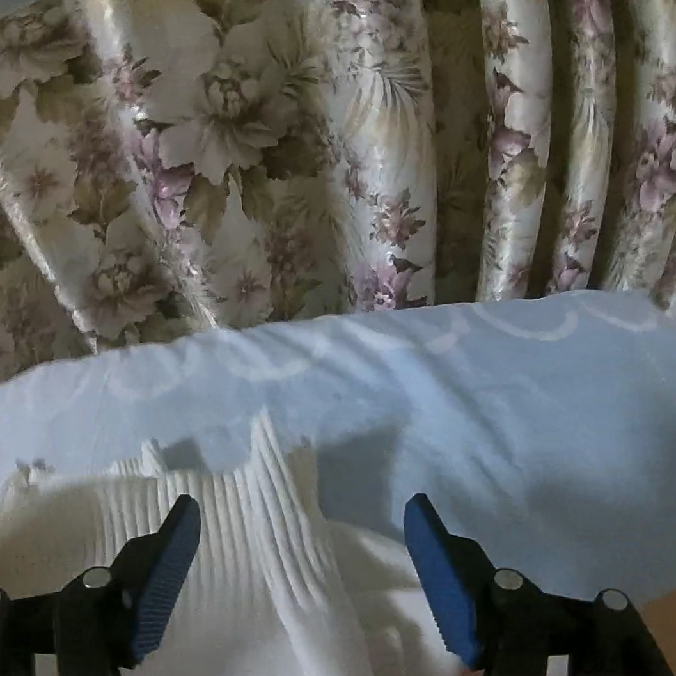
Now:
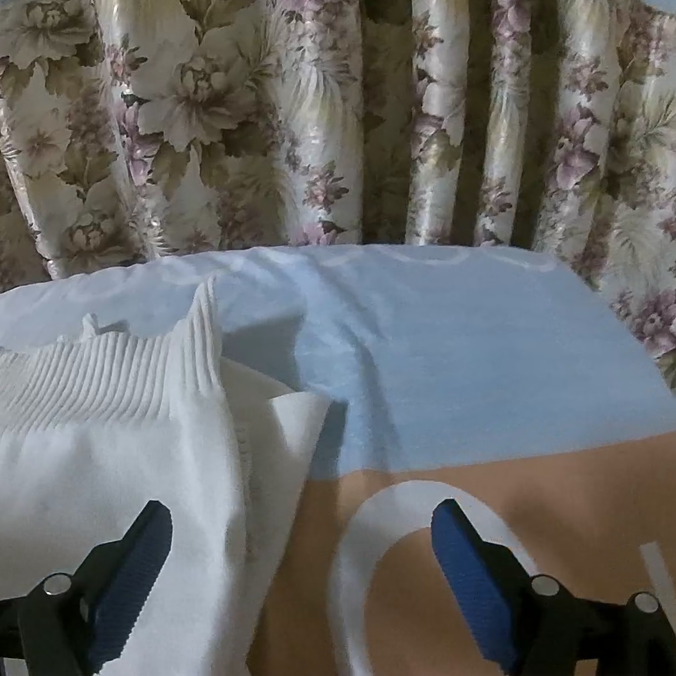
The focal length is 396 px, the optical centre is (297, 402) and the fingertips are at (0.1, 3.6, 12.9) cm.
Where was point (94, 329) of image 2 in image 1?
[157, 461]
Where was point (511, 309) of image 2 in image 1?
[633, 404]
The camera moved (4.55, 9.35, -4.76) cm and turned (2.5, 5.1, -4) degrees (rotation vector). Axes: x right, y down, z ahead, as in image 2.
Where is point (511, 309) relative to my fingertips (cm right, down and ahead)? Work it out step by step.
In image 1: (633, 404)
Lens distortion: too large to triangulate
Depth by eye ≈ 26.3 cm
Right of the camera ≈ 16.2 cm
Down from the camera ≈ -7.1 cm
Offset = (right, down, depth) - fingertips = (16.2, -7.1, 26.3) - (0.1, 3.6, 12.9) = (16.1, -10.7, 13.4) cm
Between the fingers? no
